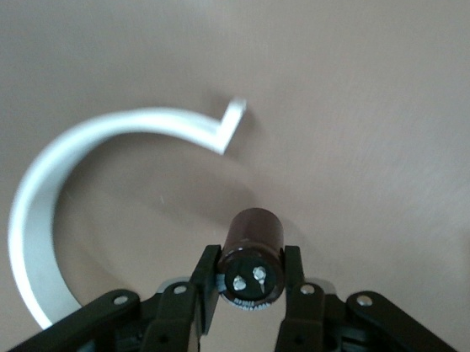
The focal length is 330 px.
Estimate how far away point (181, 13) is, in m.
0.179
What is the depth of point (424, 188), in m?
0.192
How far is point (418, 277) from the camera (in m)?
0.200
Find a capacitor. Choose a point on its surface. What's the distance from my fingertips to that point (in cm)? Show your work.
Where the fingertips would meet: at (251, 276), depth ≈ 16.4 cm
Capacitor: at (249, 265), depth ≈ 13.1 cm
Forward = object depth - fingertip depth = 13.1 - 16.4 = -3.3 cm
Right of the fingertips ≈ 0.1 cm
Down from the fingertips ≈ -1.7 cm
Straight-line distance = √(forward² + right² + down²) = √((-3.3)² + 0.1² + (-1.7)²) = 3.7 cm
